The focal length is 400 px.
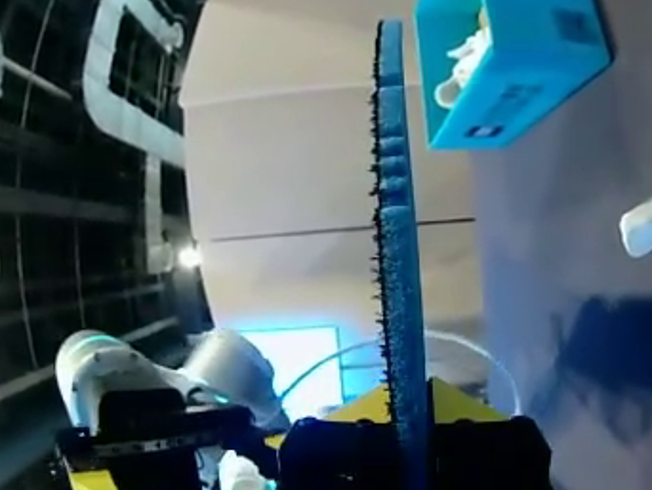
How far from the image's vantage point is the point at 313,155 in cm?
186.9

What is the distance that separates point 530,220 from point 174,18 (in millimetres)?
6606

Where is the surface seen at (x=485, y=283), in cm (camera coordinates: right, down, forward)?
(35.7, 8.9, 85.6)

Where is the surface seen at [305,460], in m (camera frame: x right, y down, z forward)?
(-0.006, 0.042, 0.070)

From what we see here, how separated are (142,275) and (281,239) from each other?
460.5 centimetres

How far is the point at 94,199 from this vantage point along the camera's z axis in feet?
15.586

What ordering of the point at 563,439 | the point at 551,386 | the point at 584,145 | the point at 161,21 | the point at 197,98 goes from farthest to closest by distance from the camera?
1. the point at 161,21
2. the point at 197,98
3. the point at 551,386
4. the point at 563,439
5. the point at 584,145

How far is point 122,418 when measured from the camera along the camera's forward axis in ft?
0.730

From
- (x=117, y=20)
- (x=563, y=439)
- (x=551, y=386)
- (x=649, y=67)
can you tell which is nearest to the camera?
(x=649, y=67)

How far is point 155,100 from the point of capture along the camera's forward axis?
18.374ft

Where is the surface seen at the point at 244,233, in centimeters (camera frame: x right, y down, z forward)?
(-41.0, -5.5, 199.8)

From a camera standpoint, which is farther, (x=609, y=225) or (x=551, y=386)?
(x=551, y=386)

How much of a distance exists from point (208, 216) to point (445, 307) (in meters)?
1.288

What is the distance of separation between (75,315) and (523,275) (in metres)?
5.374

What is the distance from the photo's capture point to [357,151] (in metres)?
1.844

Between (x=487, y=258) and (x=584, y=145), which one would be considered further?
(x=487, y=258)

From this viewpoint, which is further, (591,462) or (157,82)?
(157,82)

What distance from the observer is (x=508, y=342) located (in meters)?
0.729

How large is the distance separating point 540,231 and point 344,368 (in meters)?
1.530

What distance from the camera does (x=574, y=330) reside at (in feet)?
1.495

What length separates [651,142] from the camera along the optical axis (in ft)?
0.889

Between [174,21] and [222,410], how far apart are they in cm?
676.6

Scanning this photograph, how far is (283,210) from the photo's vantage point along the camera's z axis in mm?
1949
